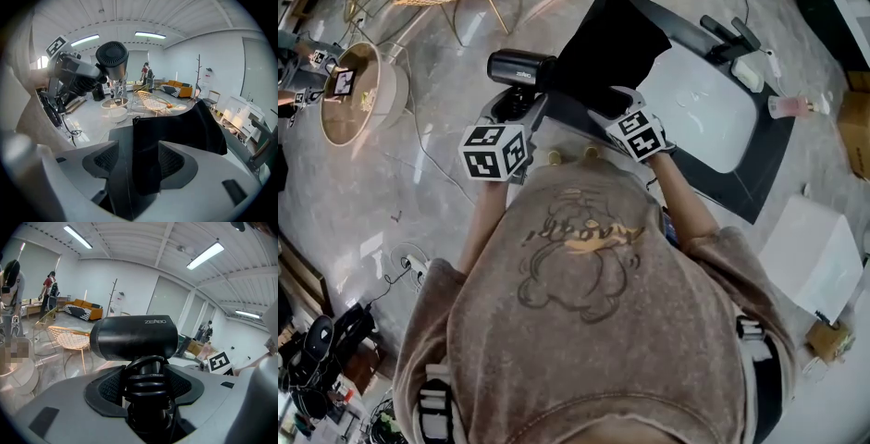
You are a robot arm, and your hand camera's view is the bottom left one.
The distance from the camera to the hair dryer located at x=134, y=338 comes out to 0.09 metres.
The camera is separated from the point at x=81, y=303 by 2.56 metres.
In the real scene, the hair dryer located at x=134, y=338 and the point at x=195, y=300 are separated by 4.10 metres, point to point.
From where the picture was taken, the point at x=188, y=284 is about 2.40 metres away.
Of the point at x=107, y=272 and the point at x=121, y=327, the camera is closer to the point at x=121, y=327.
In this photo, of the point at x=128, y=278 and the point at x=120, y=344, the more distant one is the point at x=128, y=278.
